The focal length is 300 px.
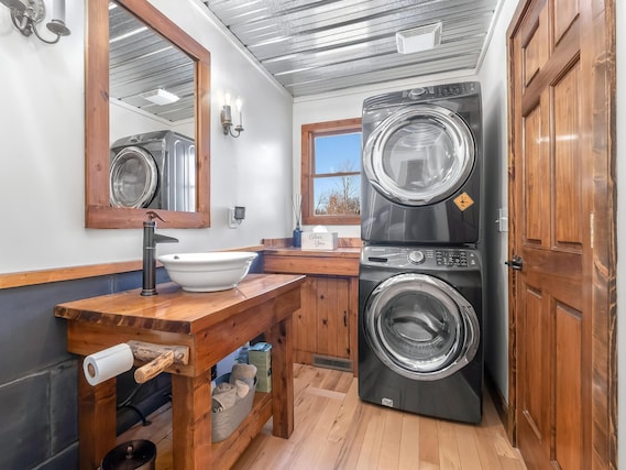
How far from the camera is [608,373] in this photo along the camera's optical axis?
0.72 metres

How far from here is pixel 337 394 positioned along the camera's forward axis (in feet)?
6.57

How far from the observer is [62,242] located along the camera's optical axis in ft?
3.64

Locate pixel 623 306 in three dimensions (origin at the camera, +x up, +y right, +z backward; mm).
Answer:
(-166, 721, -695)

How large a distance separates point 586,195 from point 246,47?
2.27 metres

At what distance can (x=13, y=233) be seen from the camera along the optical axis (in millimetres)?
973

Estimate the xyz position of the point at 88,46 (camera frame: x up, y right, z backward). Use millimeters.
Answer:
(760, -908, -1185)

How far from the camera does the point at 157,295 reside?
3.90ft

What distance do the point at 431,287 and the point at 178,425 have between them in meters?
1.37

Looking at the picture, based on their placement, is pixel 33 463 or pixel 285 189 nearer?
pixel 33 463

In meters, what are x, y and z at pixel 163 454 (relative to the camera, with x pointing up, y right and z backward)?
(-1.04, -0.71, -1.40)

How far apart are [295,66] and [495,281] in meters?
2.26

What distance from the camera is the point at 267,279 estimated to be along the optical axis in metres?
1.57

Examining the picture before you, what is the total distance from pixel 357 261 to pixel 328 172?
3.81ft

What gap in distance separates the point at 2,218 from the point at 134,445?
0.93 m

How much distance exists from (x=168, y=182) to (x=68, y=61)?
0.63m

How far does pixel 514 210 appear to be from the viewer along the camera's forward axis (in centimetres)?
150

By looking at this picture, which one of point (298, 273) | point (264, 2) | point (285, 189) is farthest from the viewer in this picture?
point (285, 189)

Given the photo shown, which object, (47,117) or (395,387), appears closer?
(47,117)

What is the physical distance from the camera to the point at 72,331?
1.09m

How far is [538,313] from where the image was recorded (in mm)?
1251

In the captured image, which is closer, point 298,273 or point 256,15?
point 256,15

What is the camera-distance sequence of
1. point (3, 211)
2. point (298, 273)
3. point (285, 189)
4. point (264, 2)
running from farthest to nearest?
point (285, 189)
point (298, 273)
point (264, 2)
point (3, 211)
